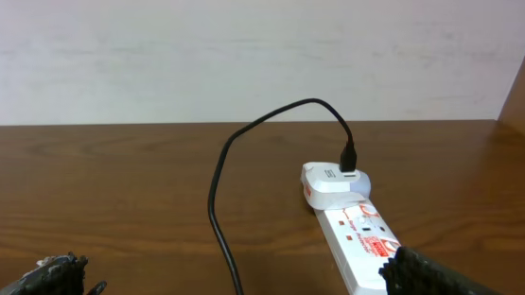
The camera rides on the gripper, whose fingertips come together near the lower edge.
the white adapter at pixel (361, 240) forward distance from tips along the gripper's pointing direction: 18 cm
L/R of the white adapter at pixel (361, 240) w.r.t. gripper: right
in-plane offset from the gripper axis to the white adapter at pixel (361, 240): right: 13 cm, down: 12 cm
